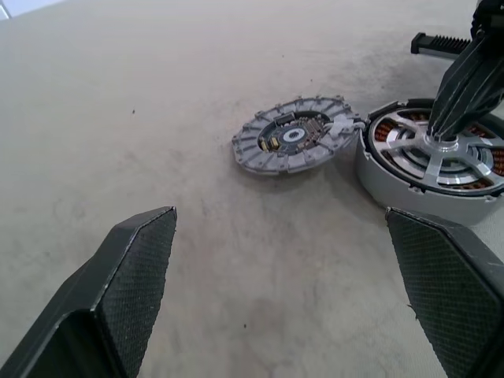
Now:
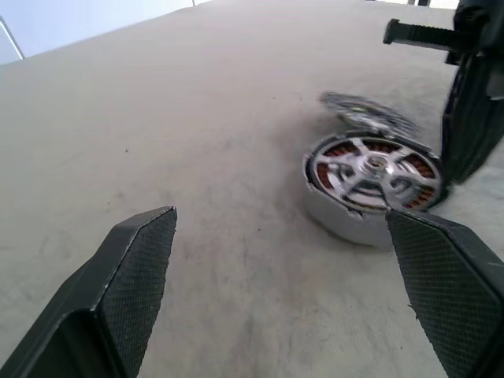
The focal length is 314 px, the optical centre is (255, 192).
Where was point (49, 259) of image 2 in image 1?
[63, 219]
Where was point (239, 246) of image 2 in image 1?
[258, 204]
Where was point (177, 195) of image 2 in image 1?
[189, 154]
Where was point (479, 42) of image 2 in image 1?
out of view
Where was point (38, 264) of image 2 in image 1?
[52, 224]
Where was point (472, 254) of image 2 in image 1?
on the gripper
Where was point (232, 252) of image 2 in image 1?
[251, 209]
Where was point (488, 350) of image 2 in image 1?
on the gripper
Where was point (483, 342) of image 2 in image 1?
on the gripper
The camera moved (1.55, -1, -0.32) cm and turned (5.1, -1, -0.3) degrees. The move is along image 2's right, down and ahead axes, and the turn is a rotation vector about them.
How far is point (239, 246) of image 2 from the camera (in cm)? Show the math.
In image 1: (258, 204)
Lens distortion: small
Corrected for the turn = (258, 204) rotated by (-5.1, 1, 0.3) degrees = (263, 232)
Disparity in x = 263 − 239 = 24 px
Pixels from centre = 263 − 255 = 8 px
Depth = (focal length × move right − pixels from centre × move ahead) / disparity = (314 × 1.55 − 8 × (-0.32)) / 24 = (486.7 − (-2.56)) / 24 = 489.26 / 24 = 20.4 cm
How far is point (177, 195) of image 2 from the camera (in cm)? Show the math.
In image 1: (189, 154)
Lens distortion: small
Corrected for the turn = (189, 154) rotated by (-5.1, 1, 0.3) degrees = (195, 182)
Disparity in x = 195 − 177 = 18 px
Pixels from centre = 195 − 255 = -60 px
Depth = (focal length × move right − pixels from centre × move ahead) / disparity = (314 × 1.55 − (-60) × (-0.32)) / 18 = (486.7 − 19.2) / 18 = 467.5 / 18 = 26.0 cm
